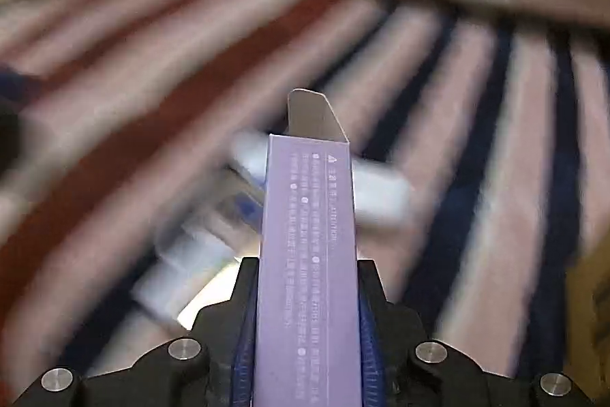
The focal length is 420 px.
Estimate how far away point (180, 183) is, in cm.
26.1
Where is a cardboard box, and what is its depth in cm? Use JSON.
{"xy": [307, 378], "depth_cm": 8.4}
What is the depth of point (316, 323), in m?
0.092
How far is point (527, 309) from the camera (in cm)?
19.4
